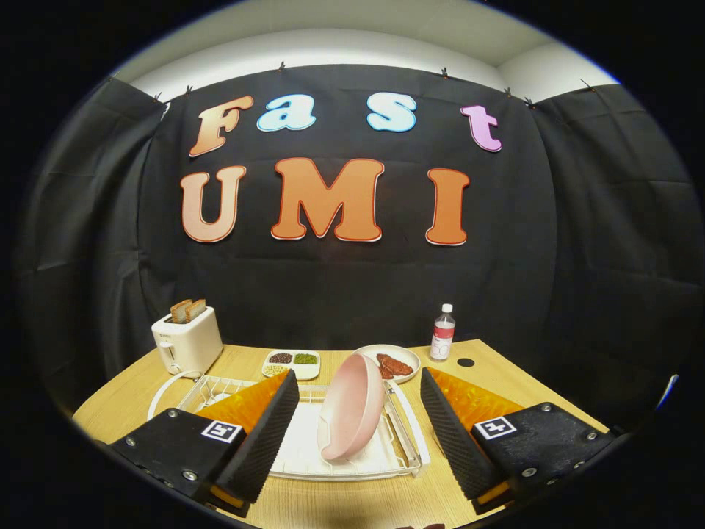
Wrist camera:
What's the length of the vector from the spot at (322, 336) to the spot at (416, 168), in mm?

726mm

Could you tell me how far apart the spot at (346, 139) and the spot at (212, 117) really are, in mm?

588mm

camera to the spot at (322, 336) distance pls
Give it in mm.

784mm

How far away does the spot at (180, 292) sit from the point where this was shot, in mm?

764mm

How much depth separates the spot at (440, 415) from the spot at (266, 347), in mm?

697mm

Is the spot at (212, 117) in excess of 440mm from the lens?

yes

